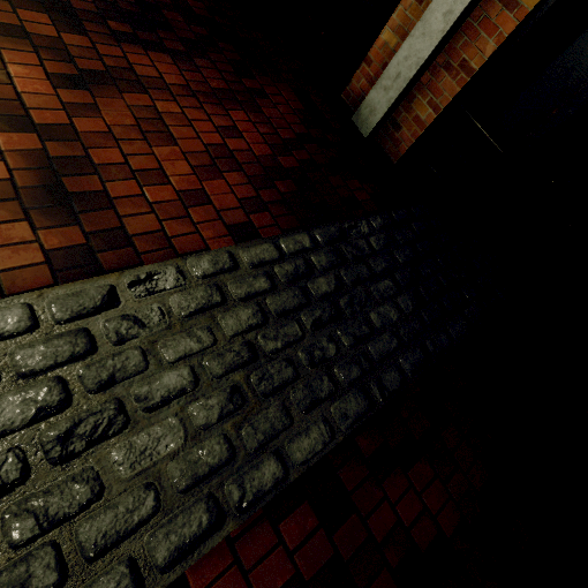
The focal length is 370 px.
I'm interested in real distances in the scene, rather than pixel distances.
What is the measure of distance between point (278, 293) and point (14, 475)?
1427 millimetres

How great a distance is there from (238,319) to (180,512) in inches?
35.7

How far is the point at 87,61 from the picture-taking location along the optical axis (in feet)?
8.20

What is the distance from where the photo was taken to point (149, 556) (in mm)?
1388

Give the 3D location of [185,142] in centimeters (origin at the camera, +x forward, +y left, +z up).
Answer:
(256, 76, 107)

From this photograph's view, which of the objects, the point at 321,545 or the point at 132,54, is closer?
the point at 321,545

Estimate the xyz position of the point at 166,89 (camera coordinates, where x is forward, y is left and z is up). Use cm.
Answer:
(276, 97, 156)

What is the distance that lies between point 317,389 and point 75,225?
1.53 m

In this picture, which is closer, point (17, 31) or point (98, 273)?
point (98, 273)

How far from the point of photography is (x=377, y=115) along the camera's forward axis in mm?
3719

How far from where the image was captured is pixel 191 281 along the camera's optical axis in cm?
202

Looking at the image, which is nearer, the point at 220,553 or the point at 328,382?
the point at 220,553

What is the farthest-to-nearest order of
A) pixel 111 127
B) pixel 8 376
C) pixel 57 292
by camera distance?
pixel 111 127
pixel 57 292
pixel 8 376

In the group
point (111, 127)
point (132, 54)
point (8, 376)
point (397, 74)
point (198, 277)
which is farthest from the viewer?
point (397, 74)

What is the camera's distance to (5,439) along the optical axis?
4.45ft

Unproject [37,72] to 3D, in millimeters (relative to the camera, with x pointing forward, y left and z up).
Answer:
(2257, 1587, 1378)

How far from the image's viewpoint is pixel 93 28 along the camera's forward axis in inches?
107

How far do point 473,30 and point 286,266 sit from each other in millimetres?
2670

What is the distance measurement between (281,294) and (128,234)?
36.4 inches

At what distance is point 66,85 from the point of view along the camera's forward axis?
7.61ft

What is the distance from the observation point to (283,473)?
1751mm

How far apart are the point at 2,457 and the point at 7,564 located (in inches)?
12.8

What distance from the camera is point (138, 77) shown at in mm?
2685
